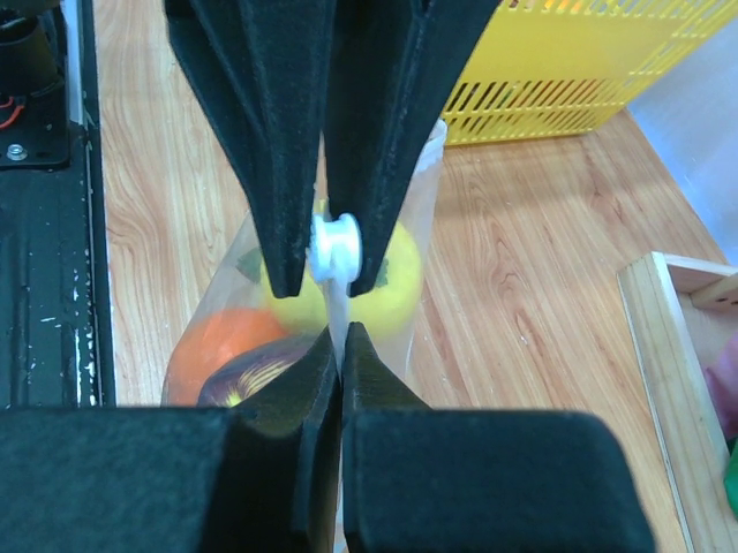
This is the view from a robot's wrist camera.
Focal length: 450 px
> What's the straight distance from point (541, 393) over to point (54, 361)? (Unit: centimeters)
40.0 centimeters
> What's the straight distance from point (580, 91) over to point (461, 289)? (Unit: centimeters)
26.6 centimeters
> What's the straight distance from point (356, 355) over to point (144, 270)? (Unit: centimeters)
31.3 centimeters
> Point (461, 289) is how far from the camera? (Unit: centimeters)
44.1 centimeters
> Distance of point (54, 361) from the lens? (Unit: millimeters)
318 millimeters
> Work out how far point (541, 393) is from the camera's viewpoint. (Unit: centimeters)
41.2 centimeters
